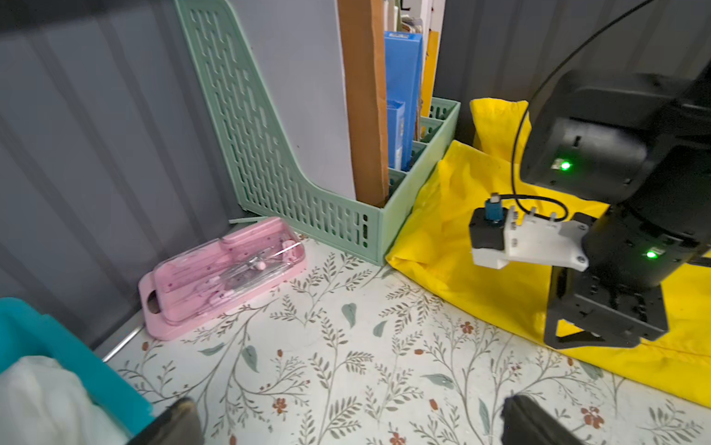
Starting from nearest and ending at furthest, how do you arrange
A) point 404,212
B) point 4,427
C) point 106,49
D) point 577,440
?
point 577,440
point 4,427
point 106,49
point 404,212

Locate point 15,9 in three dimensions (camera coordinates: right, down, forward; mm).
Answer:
(-259, -151, 236)

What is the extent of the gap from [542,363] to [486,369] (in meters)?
0.060

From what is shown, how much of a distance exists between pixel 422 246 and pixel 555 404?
195mm

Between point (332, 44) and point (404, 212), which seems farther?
point (404, 212)

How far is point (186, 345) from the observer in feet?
1.100

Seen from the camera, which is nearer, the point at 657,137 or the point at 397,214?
the point at 657,137

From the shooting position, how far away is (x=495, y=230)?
0.271 m

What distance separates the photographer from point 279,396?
0.297m

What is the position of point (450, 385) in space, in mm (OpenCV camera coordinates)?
(93, 150, 303)

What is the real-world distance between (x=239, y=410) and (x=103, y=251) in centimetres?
22.0

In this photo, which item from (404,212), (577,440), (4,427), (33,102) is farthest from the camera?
(404,212)

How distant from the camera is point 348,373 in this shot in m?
0.312

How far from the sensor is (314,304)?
370 millimetres

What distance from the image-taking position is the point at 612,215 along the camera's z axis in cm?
22.1

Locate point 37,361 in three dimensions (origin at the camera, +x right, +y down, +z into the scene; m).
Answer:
(-0.212, 0.087, 0.199)

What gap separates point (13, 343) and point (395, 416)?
1.104 ft

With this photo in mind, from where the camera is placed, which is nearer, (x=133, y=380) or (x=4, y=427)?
(x=4, y=427)

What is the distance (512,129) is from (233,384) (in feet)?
1.681

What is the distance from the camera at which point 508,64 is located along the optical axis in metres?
0.509

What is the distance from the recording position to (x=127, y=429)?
0.189 meters

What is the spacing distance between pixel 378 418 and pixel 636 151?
10.58 inches

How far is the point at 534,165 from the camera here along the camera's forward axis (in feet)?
0.656
